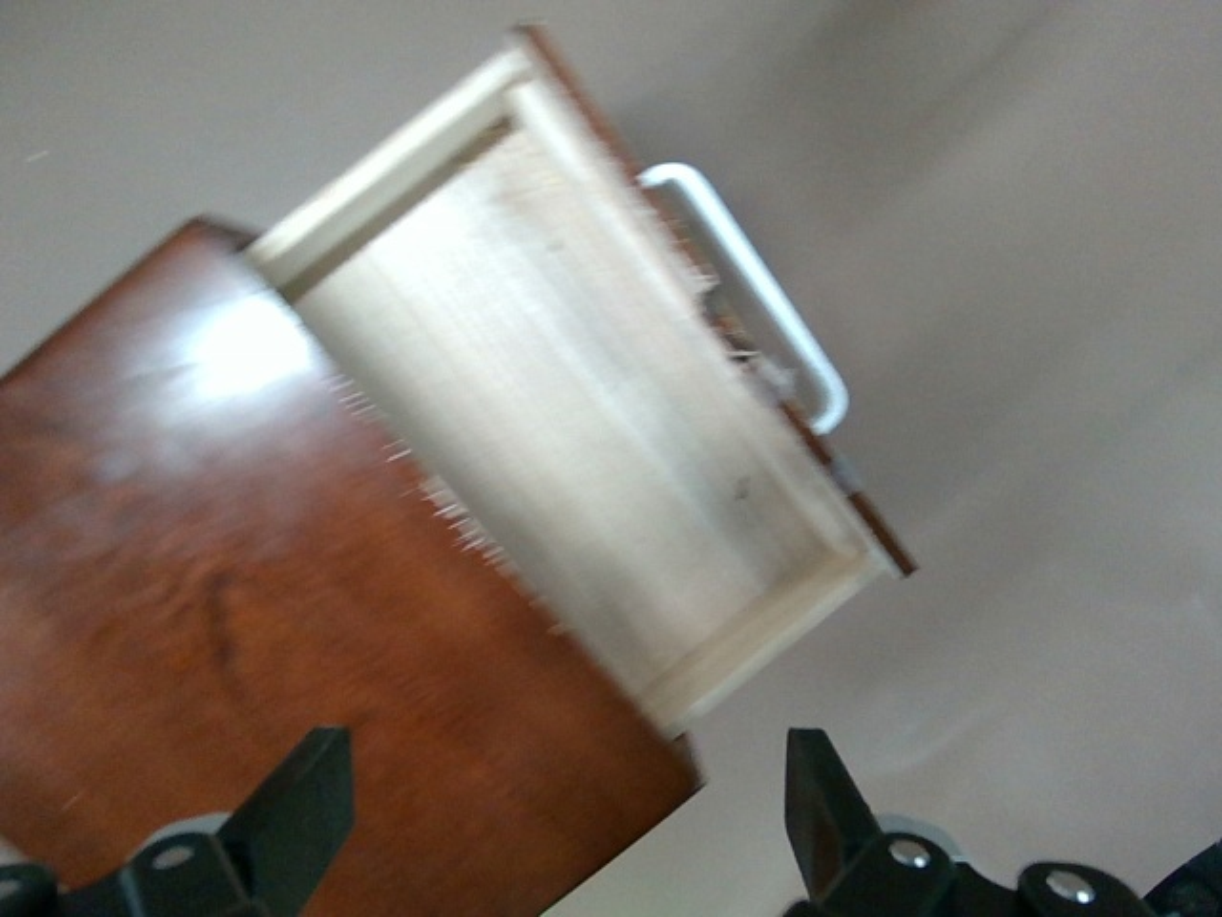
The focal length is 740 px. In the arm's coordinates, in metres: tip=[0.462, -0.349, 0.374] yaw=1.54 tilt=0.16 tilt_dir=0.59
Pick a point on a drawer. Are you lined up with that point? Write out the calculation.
Drawer: at (489, 276)
Where the gripper would land: (555, 478)
Gap right in the picture ~ -0.031 m
Gap up in the picture ~ 0.113 m
Picture right, in the arm's axes = (cos(yaw), sin(yaw)) = (cos(1.54), sin(1.54)) = (0.031, 1.000)
Picture up, in the arm's axes = (-sin(yaw), cos(yaw)) = (-1.000, 0.031)
Move = gap right * picture right + gap up * picture up = -0.031 * (0.031, 1.000) + 0.113 * (-1.000, 0.031) = (-0.114, -0.027) m
Goal = tip + move = (0.462, -0.349) + (-0.114, -0.027) = (0.348, -0.376) m
Distance to move = sqrt((-0.114)**2 + (-0.027)**2) = 0.117 m
Lined up (within 0.02 m)? 0.117 >= 0.02, so no
